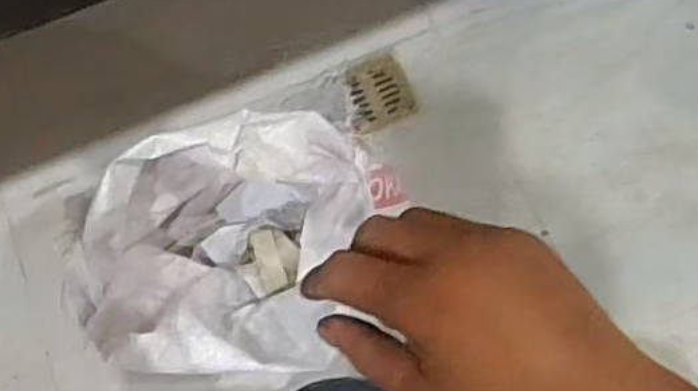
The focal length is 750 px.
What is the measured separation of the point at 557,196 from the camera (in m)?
0.928

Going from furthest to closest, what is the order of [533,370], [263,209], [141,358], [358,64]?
[358,64] → [263,209] → [141,358] → [533,370]

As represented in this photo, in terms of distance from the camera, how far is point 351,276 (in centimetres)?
29.7

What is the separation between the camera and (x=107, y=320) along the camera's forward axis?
0.668m

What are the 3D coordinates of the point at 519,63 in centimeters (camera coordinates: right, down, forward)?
(22.1, -17.1, 97.7)

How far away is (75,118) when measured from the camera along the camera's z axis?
3.309 feet

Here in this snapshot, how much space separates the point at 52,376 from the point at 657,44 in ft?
2.781

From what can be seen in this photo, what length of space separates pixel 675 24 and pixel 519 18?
19.3 centimetres

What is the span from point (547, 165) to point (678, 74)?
201 millimetres

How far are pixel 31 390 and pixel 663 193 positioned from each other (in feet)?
2.569

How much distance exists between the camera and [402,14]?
100.8 cm

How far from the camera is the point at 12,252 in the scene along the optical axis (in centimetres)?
93.9

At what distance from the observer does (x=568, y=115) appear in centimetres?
94.8

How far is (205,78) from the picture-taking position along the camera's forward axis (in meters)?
1.013

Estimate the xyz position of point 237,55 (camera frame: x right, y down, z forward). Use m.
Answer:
(-0.149, -0.187, 1.006)

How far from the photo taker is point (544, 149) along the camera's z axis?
0.941 metres

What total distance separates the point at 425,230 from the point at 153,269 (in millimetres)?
555

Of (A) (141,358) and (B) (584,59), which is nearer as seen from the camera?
(A) (141,358)

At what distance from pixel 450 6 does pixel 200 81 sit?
1.148ft

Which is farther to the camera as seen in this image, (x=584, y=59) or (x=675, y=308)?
(x=584, y=59)

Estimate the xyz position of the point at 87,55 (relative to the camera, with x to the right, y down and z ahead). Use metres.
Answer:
(-0.342, -0.183, 0.986)

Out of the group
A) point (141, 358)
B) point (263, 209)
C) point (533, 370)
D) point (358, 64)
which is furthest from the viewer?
point (358, 64)

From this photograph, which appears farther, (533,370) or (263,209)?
(263,209)
